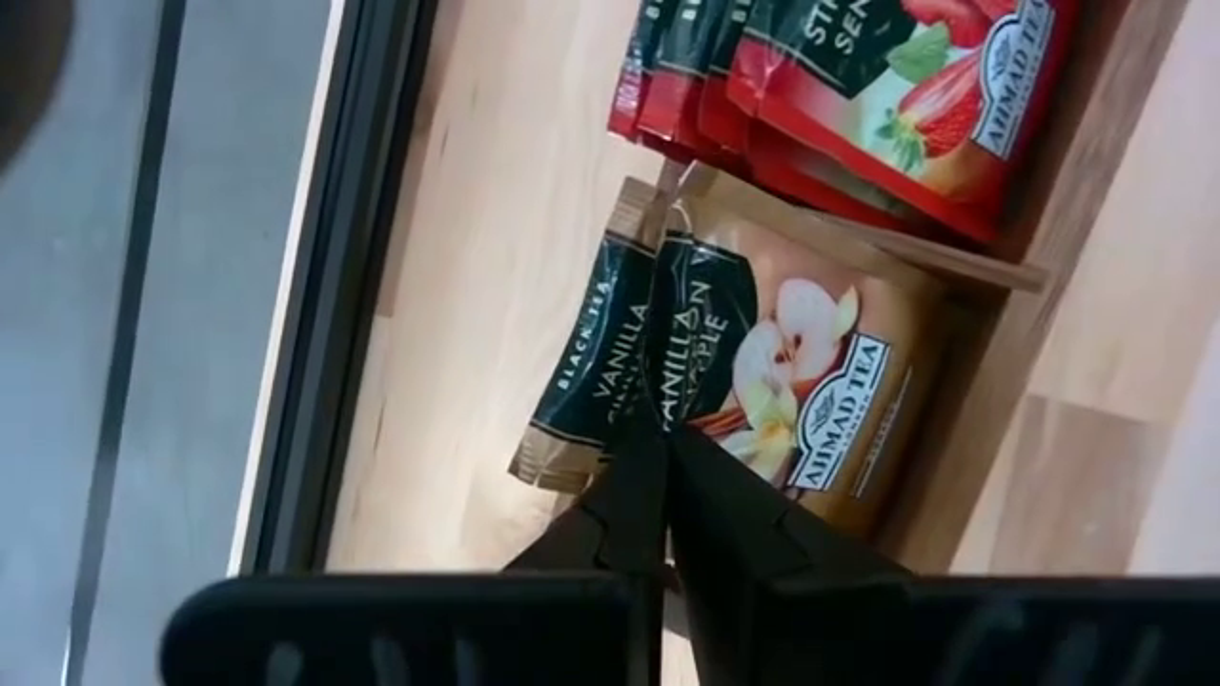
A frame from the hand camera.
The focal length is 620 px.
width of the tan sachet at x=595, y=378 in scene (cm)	1.4
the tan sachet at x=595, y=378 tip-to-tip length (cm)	5.6
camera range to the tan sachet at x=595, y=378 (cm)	11.6
